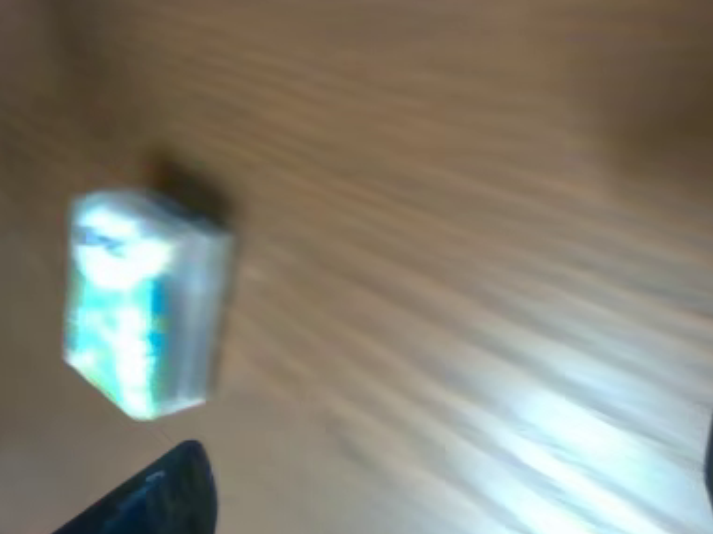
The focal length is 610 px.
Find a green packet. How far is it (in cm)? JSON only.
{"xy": [148, 250], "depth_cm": 21.2}
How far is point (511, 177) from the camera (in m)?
0.166
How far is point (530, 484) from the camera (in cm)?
17.6
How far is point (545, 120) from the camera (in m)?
0.159
